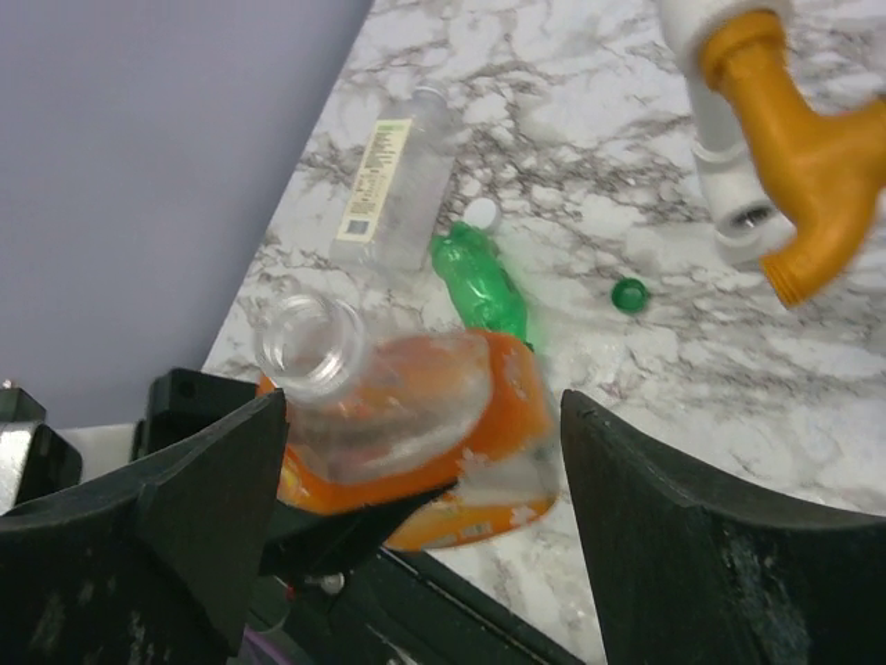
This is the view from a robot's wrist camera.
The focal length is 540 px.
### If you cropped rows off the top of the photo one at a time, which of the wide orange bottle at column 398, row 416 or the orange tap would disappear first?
the orange tap

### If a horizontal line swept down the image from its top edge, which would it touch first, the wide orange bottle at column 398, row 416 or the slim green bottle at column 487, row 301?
the slim green bottle

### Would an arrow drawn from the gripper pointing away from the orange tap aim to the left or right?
left

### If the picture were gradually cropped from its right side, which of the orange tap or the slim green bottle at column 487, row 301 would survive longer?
the slim green bottle

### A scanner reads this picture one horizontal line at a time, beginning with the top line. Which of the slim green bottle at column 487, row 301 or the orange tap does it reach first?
the orange tap

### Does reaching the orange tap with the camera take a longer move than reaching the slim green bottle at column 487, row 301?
no

